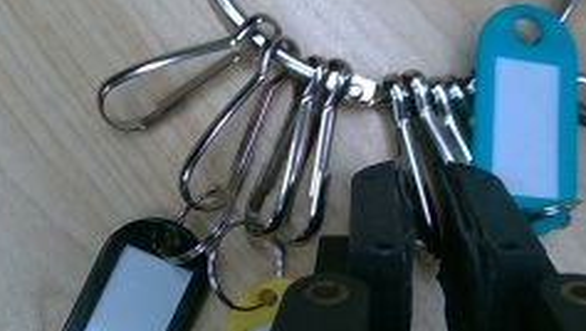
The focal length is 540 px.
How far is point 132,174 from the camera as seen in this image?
0.123 metres

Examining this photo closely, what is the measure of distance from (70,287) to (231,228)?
36 mm

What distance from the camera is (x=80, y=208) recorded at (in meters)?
0.123

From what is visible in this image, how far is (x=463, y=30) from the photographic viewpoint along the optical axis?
4.78 inches

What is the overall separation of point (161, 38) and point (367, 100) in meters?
0.047

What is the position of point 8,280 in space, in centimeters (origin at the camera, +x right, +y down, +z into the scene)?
(-5.9, 2.4, 12.2)

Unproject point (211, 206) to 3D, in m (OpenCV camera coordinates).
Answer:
(-0.017, 0.009, 0.119)

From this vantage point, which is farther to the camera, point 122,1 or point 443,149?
point 122,1

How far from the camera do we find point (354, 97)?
12.0 cm

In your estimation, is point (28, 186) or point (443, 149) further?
point (28, 186)

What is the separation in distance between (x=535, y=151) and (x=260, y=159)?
59 millimetres

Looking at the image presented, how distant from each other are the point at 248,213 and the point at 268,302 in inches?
0.77

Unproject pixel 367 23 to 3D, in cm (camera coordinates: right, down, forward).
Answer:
(1.7, -3.3, 12.3)

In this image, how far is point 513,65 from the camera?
0.110 meters

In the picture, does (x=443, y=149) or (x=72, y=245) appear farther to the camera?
(x=72, y=245)

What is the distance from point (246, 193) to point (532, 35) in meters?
0.073

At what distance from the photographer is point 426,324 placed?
4.71 inches

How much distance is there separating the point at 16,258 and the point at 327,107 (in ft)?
0.239

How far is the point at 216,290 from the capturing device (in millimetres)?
117

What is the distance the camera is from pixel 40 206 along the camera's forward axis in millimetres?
123

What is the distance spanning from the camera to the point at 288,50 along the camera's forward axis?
0.393 ft
